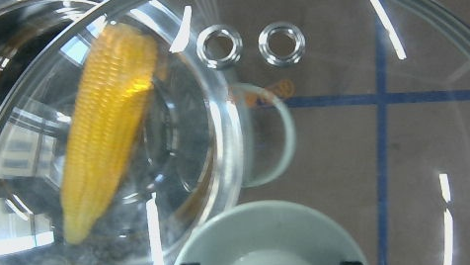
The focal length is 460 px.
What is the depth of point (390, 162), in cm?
44.4
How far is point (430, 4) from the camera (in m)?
0.203
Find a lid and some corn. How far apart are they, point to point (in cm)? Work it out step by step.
Lid: pixel (310, 83), depth ~ 41.5 cm
Corn: pixel (116, 84), depth ~ 24.4 cm
Offset in the image plane ~ 13.1 cm
Depth offset = 41.5 - 24.4 = 17.1 cm
Straight-line distance = sqrt(offset in the image plane**2 + depth offset**2) = sqrt(13.1**2 + 17.1**2) = 21.5 cm
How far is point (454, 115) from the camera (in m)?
0.410
